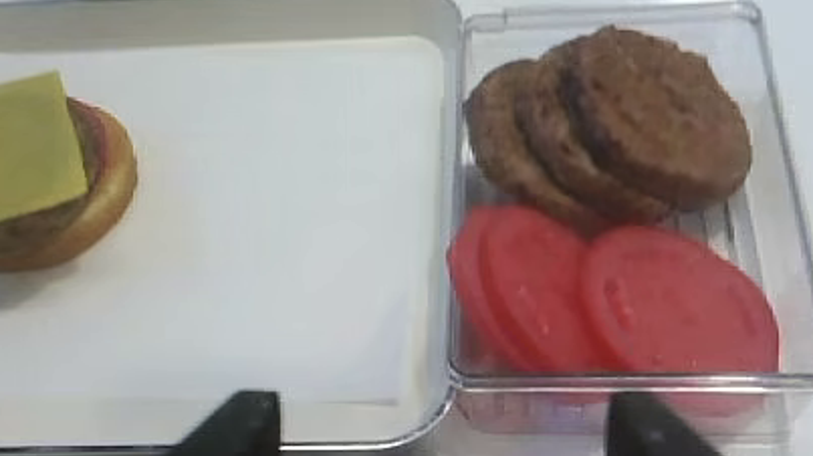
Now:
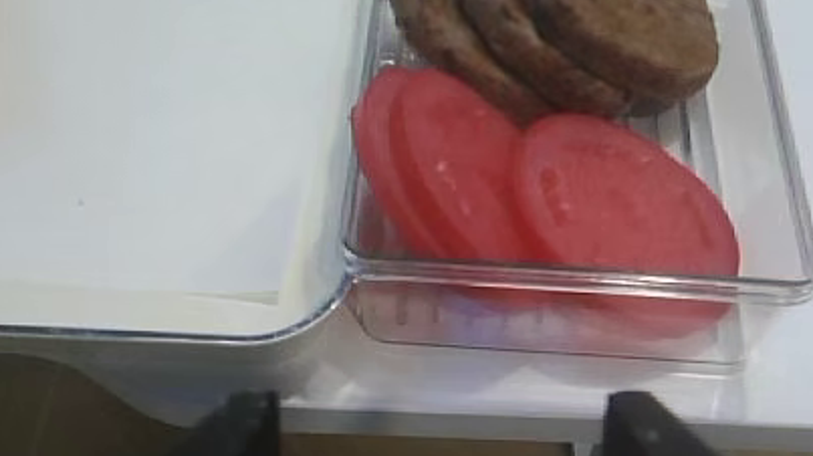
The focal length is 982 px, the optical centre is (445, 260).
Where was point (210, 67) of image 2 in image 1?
[323, 198]
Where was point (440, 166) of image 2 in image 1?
[521, 292]
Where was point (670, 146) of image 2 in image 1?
[716, 239]
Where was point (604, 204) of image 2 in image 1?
[659, 305]
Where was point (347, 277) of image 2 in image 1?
[453, 388]
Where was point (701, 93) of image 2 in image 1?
[739, 190]
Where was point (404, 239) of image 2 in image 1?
[496, 359]
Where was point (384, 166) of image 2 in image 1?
[476, 301]
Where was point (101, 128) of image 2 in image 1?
[242, 261]
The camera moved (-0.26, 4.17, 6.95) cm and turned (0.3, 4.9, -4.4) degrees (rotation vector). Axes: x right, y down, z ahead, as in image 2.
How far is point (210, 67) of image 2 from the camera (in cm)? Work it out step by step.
In image 1: (323, 198)
Lens distortion: small
Corrected for the turn = (323, 198) rotated by (-0.3, -4.9, 4.4) degrees = (242, 190)
Disparity in y = 190 - 67 = 123 px
Pixels from centre = 190 - 260 = -70 px
Depth = (focal length · move down - pixels from centre · move ahead) / disparity = (982 · 4.17 - (-70) · 6.95) / 123 = (4094.94 - (-486.5)) / 123 = 4581.44 / 123 = 37.2 cm
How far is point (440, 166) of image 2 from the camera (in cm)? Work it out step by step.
In image 1: (521, 292)
Lens distortion: small
Corrected for the turn = (521, 292) rotated by (-0.3, -4.9, 4.4) degrees = (434, 300)
Disparity in y = 300 - 166 = 134 px
Pixels from centre = 300 - 260 = 40 px
Depth = (focal length · move down - pixels from centre · move ahead) / disparity = (982 · 4.17 - 40 · 6.95) / 134 = (4094.94 - 278) / 134 = 3816.94 / 134 = 28.5 cm
